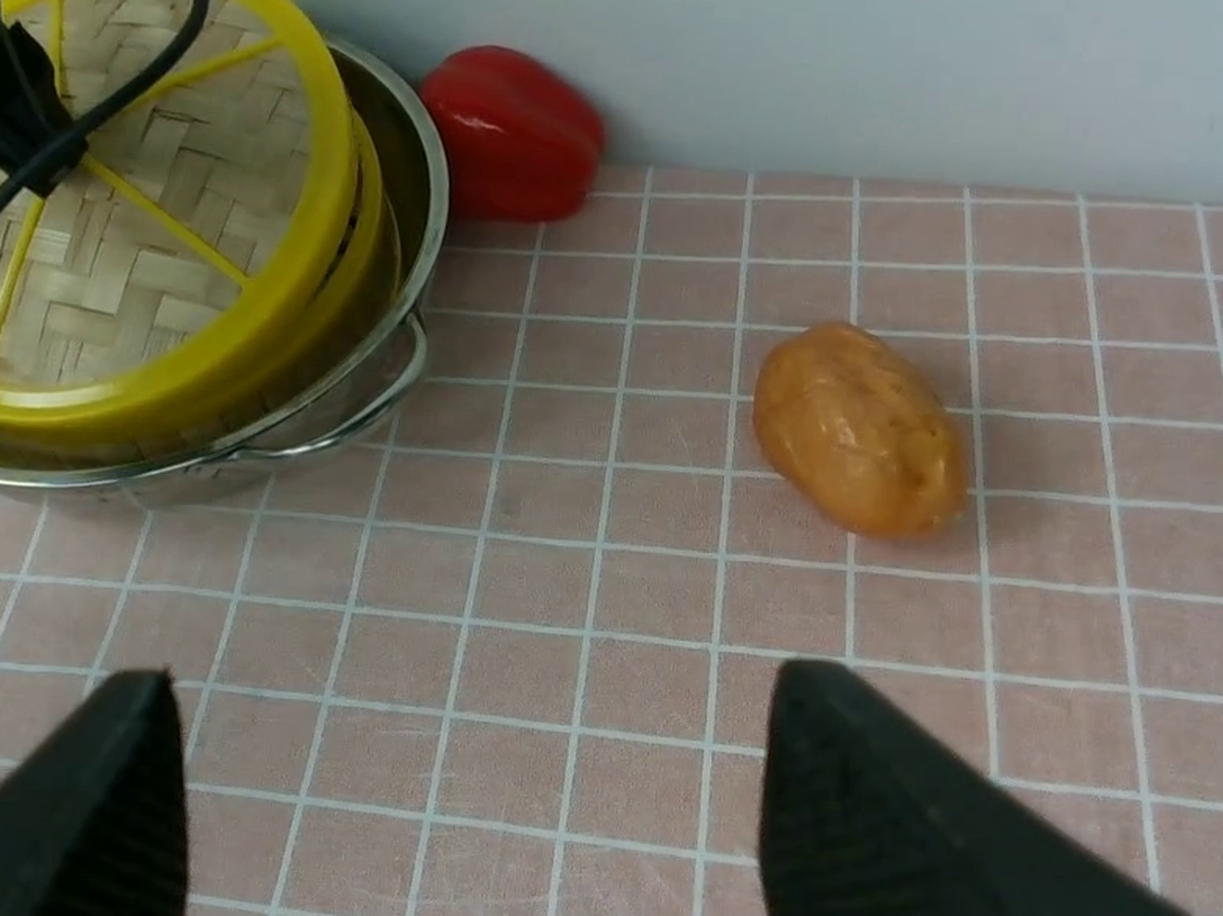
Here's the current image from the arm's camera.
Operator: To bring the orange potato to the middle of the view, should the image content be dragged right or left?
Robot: left
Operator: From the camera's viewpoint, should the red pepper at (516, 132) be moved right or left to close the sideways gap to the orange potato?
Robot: right
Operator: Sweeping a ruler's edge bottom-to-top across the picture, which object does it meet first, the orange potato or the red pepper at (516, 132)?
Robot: the orange potato
